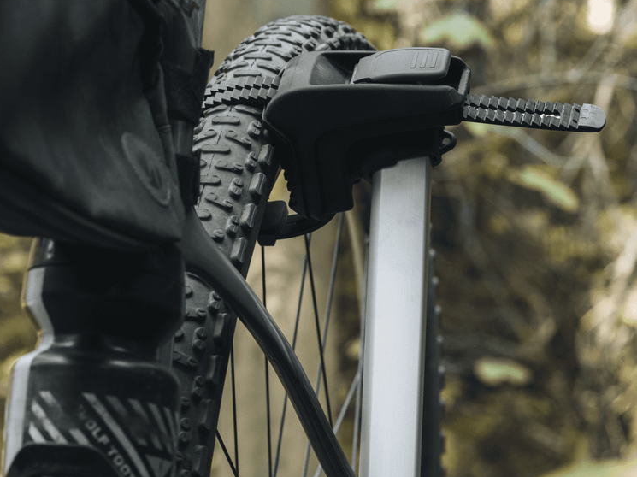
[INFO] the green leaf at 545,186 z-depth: 6.2 feet
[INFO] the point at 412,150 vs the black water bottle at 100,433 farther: The point at 412,150
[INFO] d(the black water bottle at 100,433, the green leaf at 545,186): 4.4 feet
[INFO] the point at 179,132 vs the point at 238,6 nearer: The point at 179,132
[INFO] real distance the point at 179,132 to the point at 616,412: 5.0 feet
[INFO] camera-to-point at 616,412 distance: 6.9 feet
